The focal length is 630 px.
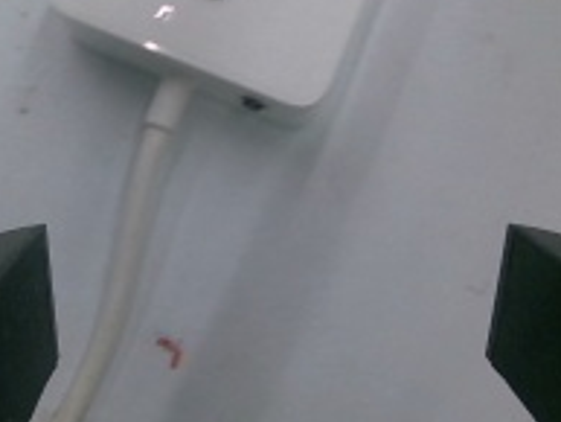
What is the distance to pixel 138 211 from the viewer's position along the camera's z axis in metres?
0.20

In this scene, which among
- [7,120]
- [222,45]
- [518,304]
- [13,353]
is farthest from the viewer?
[7,120]

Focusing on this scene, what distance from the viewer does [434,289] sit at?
0.21 m

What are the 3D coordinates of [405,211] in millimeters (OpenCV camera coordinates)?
(40, 0, 209)

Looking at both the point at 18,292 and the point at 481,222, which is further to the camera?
the point at 481,222

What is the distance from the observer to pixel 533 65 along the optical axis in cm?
21.4

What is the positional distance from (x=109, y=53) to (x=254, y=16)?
0.05m

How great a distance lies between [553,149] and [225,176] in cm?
10.6

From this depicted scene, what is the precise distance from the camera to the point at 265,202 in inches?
8.11

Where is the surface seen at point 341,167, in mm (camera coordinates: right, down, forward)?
(19, -14, 208)

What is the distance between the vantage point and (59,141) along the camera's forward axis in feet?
0.67

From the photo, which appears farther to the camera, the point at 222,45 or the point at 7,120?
the point at 7,120

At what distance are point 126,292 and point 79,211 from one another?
0.102 feet

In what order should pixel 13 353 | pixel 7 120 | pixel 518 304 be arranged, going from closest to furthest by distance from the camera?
pixel 13 353
pixel 518 304
pixel 7 120

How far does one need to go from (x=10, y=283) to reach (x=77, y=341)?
0.396 feet

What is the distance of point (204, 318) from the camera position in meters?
0.20

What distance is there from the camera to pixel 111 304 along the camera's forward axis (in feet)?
0.65

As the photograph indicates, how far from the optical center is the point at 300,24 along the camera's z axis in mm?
181

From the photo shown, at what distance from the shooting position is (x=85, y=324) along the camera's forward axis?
20.0 cm

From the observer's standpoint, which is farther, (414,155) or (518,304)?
(414,155)

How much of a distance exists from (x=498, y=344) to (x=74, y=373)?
0.449ft

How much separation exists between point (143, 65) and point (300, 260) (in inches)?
3.12

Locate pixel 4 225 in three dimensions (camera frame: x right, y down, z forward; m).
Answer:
(-0.091, 0.005, 0.200)
